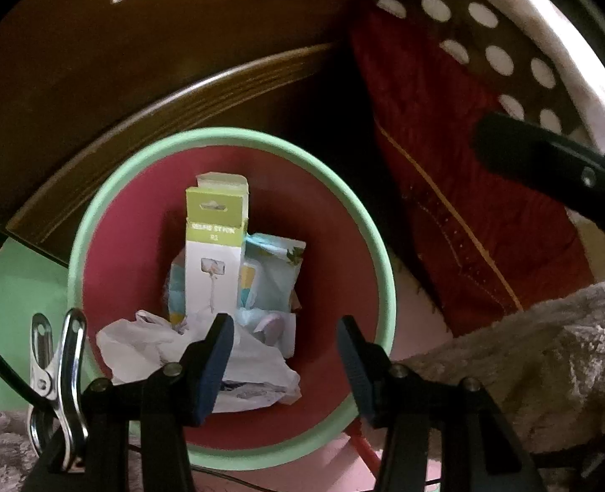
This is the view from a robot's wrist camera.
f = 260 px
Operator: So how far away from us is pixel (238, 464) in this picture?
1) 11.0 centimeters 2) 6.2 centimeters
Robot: 1
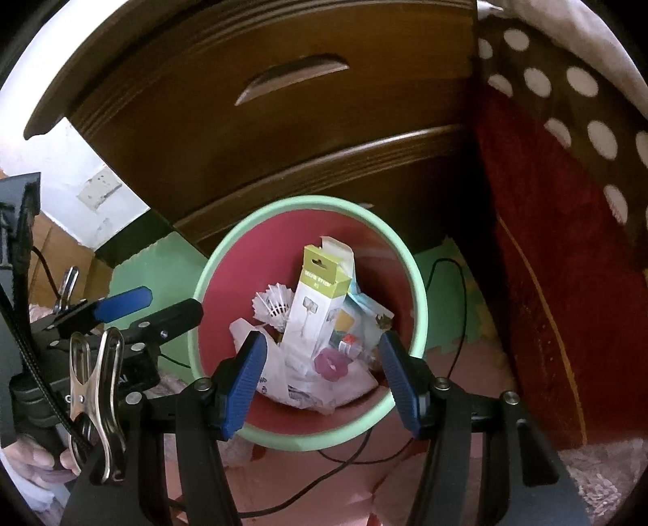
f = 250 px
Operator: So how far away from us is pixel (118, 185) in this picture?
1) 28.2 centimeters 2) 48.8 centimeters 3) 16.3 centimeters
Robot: 2
